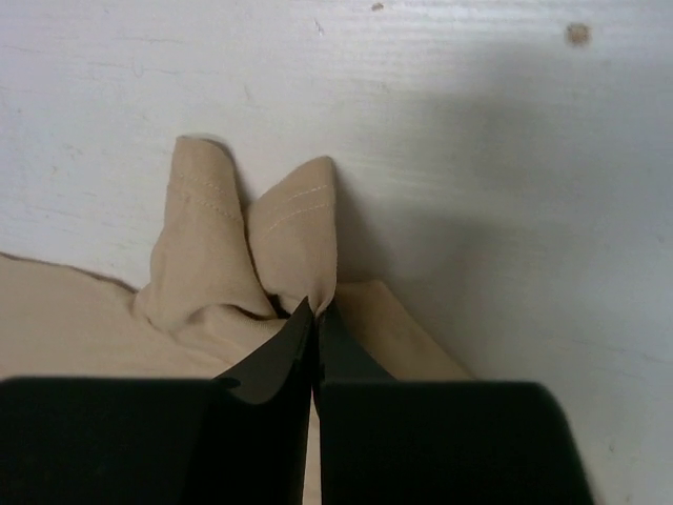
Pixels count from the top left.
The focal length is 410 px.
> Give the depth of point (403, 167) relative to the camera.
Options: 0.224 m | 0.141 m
0.141 m
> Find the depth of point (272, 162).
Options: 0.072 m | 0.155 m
0.155 m
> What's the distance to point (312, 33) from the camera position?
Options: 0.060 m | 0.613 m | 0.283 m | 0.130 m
0.130 m
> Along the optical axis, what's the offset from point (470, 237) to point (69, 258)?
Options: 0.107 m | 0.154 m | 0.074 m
0.074 m
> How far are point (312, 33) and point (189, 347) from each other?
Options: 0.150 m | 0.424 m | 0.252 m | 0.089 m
0.150 m
